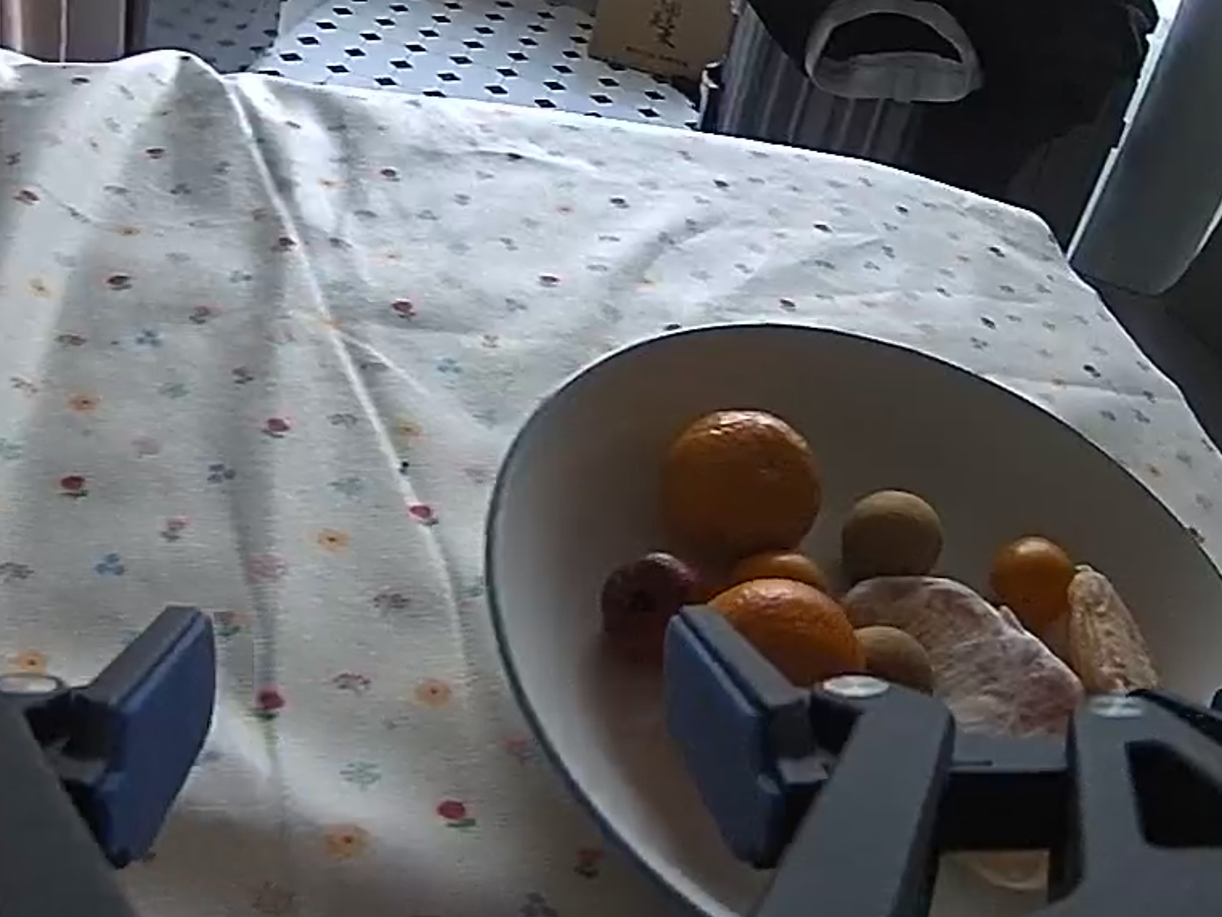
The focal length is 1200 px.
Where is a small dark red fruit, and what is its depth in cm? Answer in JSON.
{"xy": [631, 606], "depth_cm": 26.2}
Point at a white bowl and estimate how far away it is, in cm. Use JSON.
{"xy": [890, 416], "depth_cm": 32.2}
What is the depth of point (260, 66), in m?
2.095
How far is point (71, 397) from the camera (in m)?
0.311
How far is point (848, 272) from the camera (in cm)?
44.3
